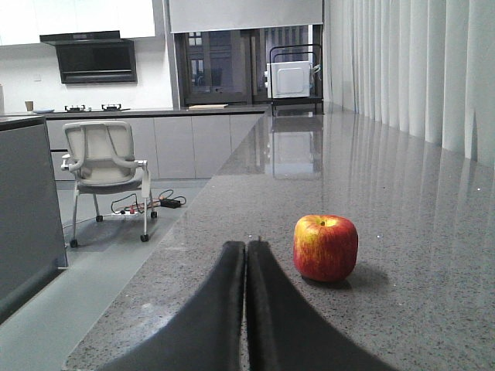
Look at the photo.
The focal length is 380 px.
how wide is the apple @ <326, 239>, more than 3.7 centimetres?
yes
